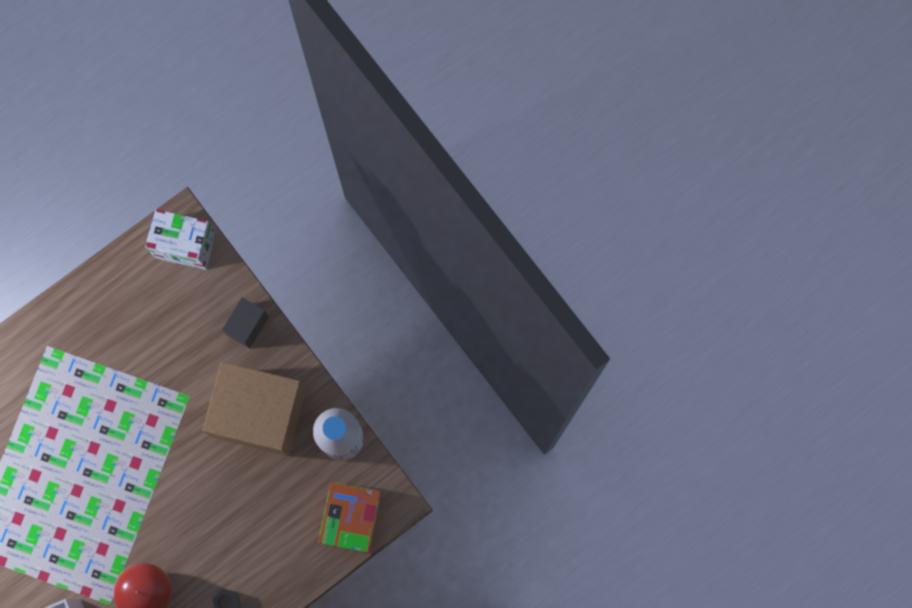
the spot at <116, 581> to the box located at <350, 517> dist: 0.3m
distance camera to the box located at <350, 517>: 2.2m
front-most of the spot at <116, 581>, the spot at <723, 76>: the spot at <116, 581>
depth reading for the nut located at <222, 594>: 2.2m
the spot at <334, 372> observed depth: 2.9m
